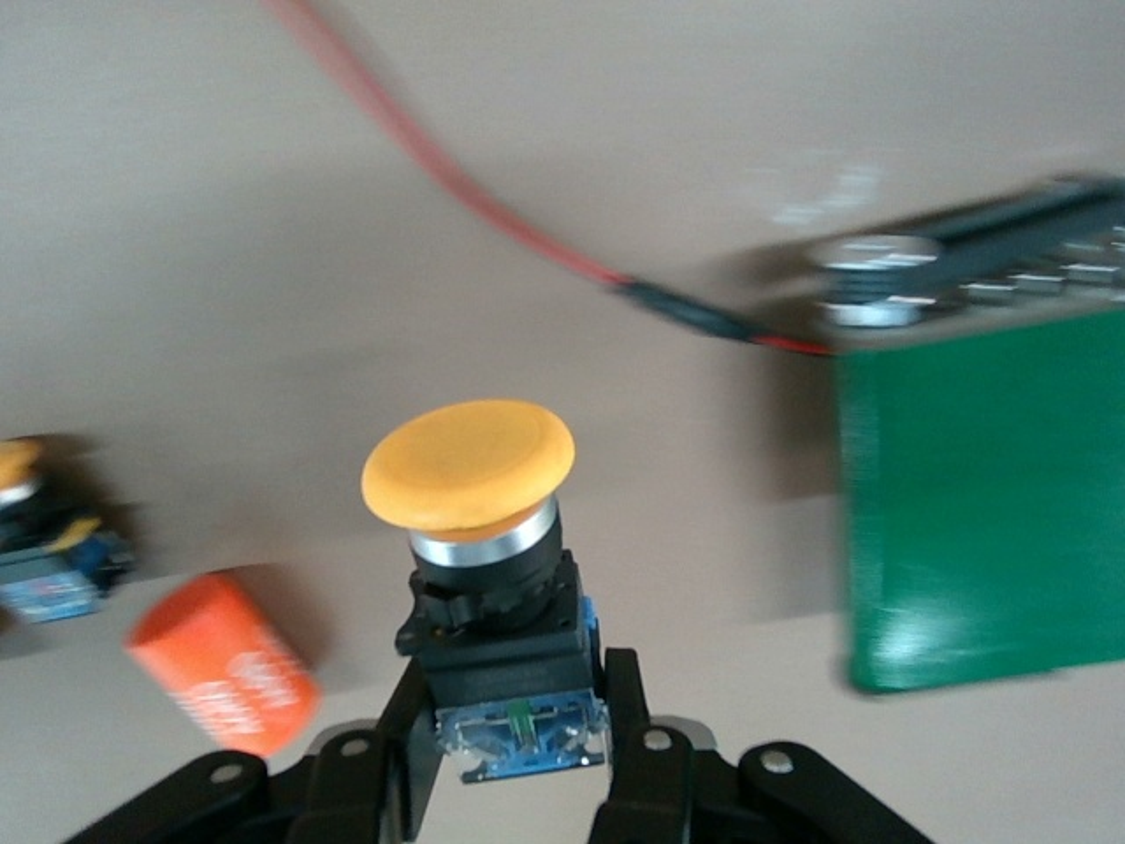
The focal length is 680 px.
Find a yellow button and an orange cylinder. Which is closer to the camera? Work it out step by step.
Yellow button: pixel (470, 461), depth ~ 12.0 cm
Orange cylinder: pixel (222, 660), depth ~ 30.5 cm
Comparison: 12.0 < 30.5
Closer to the camera: yellow button
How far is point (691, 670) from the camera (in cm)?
35.7
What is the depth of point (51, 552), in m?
0.29
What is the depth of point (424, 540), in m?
0.12
